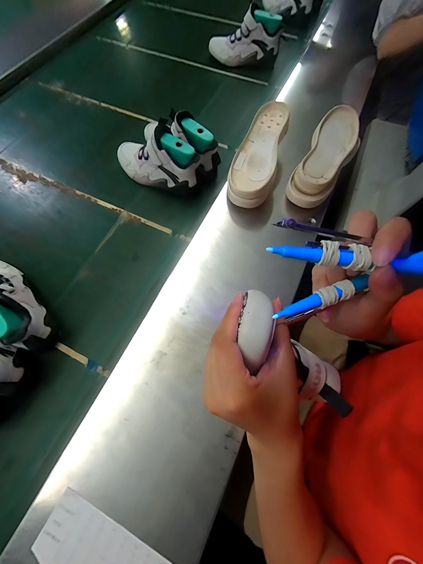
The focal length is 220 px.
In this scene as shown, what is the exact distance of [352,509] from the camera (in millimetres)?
228

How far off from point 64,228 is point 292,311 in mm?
547

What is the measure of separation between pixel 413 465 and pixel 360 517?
2.97 inches

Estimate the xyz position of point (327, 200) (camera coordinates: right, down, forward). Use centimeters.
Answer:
(26.3, -18.5, 49.5)

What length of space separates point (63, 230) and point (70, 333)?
0.243m

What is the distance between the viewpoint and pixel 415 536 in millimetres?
173

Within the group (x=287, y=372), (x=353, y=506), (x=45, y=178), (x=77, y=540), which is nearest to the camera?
(x=287, y=372)

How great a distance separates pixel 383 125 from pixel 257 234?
0.590 metres

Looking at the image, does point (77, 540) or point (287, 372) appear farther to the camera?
point (77, 540)

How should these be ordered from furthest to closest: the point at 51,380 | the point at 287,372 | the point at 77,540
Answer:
the point at 51,380 → the point at 77,540 → the point at 287,372

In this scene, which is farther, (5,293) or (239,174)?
(239,174)

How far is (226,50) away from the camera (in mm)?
678

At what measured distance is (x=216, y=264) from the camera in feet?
1.438

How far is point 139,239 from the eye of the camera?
0.490 metres

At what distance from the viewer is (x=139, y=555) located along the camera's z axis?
0.286 m

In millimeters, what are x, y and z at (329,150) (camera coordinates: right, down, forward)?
(259, -287, 477)

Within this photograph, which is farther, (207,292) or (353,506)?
(207,292)

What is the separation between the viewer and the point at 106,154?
58.7 centimetres

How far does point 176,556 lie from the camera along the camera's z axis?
0.289 metres

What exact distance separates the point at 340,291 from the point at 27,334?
431mm

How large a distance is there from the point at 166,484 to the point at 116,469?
0.253 ft

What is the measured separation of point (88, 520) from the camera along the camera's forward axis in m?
0.298

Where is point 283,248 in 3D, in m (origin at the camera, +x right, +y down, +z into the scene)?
(0.049, -0.023, 0.147)
